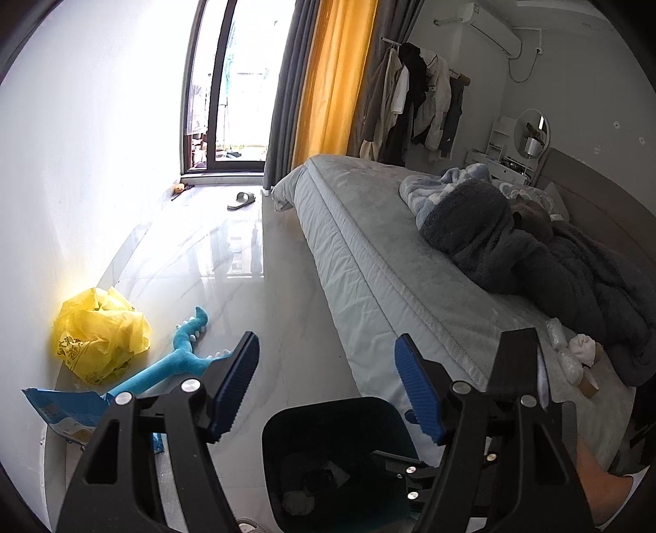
Q: I'm trying to tell which is farther from the camera, the spot at pixel 378,432 or the spot at pixel 128,223.
A: spot at pixel 128,223
Q: Tell me the distance between the camera and the spot at pixel 411,90. (Unit: mm)
A: 1351
Q: Determine whether the spot at pixel 513,179 is located at a distance greater than 780 millimeters from the camera.
A: Yes
